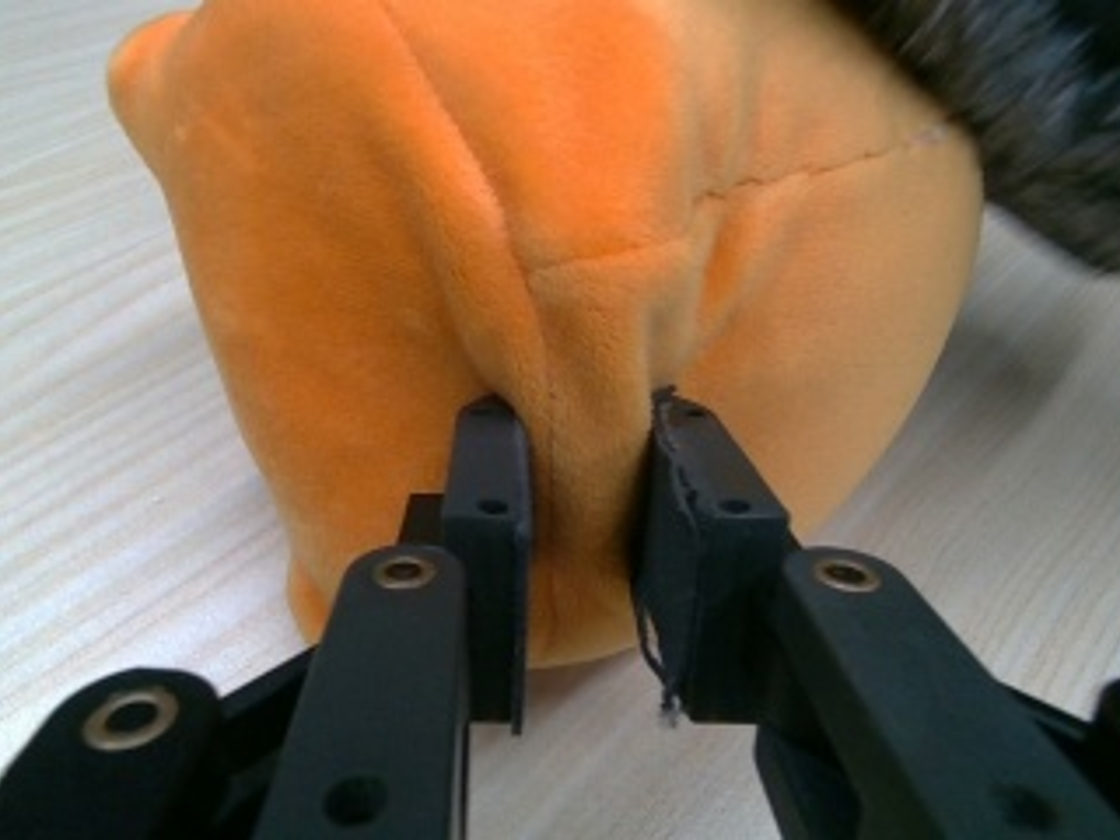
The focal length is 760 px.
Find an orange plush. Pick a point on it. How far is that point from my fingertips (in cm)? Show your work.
Where the fingertips would meet: at (579, 471), depth ≈ 11.4 cm
Orange plush: at (561, 204), depth ≈ 9.3 cm
Ahead = object depth - fingertip depth = 9.3 - 11.4 = -2.1 cm
Right of the fingertips ≈ -0.4 cm
Down from the fingertips ≈ -3.4 cm
Distance = √(ahead² + right² + down²) = √((-2.1)² + (-0.4)² + (-3.4)²) = 4.0 cm
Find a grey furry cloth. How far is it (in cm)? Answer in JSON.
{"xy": [1100, 89], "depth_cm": 11.0}
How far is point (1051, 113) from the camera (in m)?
0.113
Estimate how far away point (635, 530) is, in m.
0.096
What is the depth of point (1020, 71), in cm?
11.1
